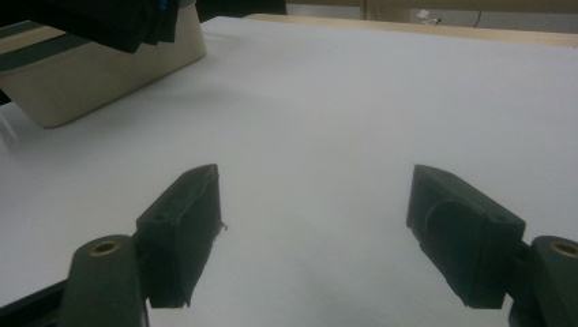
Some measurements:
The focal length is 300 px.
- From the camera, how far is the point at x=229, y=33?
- It's about 531 mm away.
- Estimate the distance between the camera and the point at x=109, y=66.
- Looks like 364 mm.
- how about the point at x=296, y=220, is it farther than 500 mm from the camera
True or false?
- false
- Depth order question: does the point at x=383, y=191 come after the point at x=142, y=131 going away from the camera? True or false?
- false
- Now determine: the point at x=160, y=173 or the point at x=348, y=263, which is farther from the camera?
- Probably the point at x=160, y=173.
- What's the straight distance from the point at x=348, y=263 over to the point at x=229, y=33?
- About 489 mm apart.
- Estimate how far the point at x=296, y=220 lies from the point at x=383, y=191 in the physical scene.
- Just about 61 mm.
